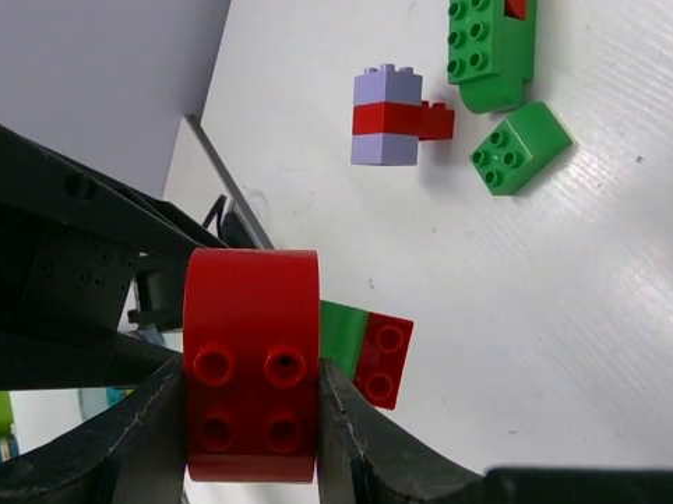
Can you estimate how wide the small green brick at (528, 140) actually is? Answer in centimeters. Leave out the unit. 3.5
